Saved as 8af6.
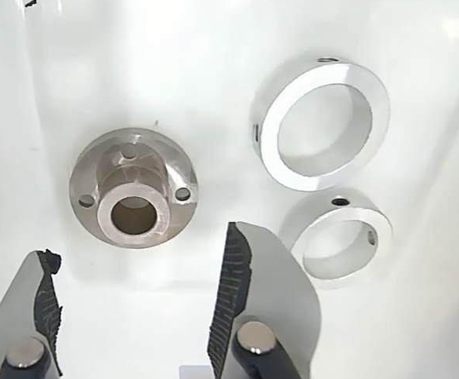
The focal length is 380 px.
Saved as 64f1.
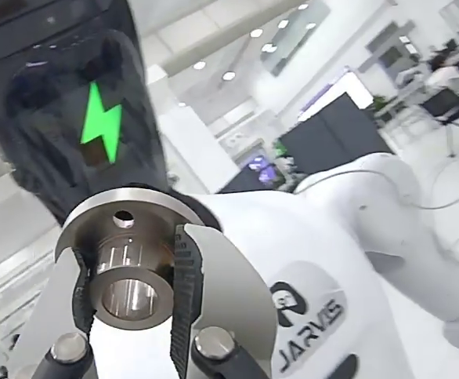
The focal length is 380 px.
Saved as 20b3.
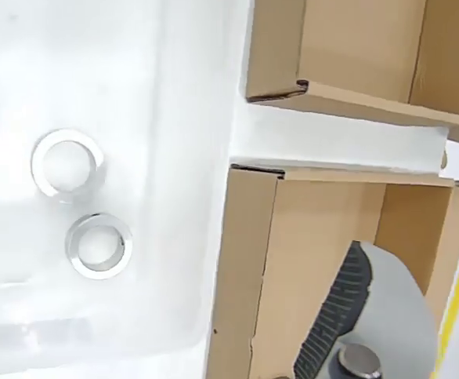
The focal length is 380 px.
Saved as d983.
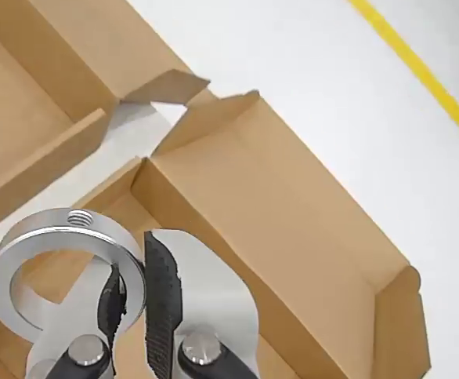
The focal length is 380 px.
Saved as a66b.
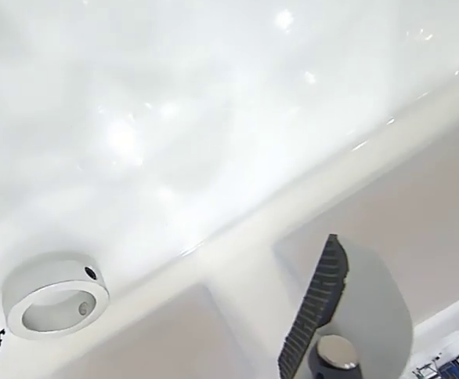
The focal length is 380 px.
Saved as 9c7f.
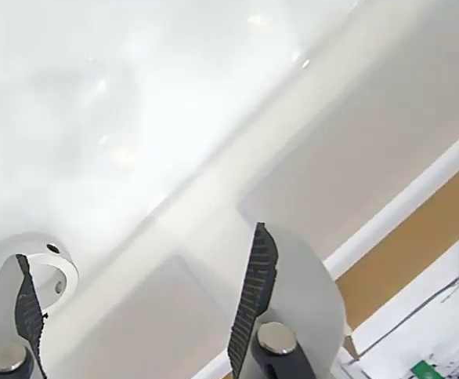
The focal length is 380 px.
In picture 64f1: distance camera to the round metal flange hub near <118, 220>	127 millimeters.
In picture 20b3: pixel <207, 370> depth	348 millimeters.
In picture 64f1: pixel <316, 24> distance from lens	7485 millimeters.
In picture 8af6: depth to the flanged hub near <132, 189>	147 millimeters.
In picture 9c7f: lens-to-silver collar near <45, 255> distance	177 millimeters.
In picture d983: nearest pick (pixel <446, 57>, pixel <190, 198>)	Pixel <190, 198>.
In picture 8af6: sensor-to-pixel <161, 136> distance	159 millimeters.
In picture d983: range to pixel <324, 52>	1676 millimeters.
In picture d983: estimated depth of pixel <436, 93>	1865 millimeters.
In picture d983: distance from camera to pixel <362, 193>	1512 millimeters.
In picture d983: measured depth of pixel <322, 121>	1553 millimeters.
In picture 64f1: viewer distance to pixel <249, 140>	7171 millimeters.
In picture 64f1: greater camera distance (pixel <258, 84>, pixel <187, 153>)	Pixel <258, 84>.
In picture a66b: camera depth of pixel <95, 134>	134 millimeters.
